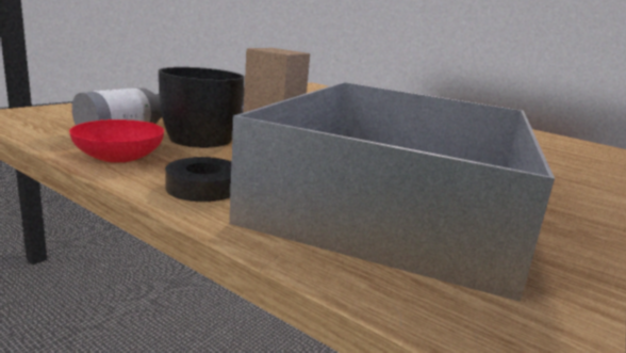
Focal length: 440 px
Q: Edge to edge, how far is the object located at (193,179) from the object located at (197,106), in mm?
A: ~81mm
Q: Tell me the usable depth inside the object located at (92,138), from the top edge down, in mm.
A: ~23mm
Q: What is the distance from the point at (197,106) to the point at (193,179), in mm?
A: ~145mm
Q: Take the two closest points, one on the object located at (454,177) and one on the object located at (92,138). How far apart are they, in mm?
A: ~133mm
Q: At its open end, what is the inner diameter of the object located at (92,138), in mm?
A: ~85mm
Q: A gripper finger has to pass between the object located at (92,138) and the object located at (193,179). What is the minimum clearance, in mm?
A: ~43mm
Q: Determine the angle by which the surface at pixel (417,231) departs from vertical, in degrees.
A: ~0°
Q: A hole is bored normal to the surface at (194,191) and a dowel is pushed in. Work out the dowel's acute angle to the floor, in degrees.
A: ~0°
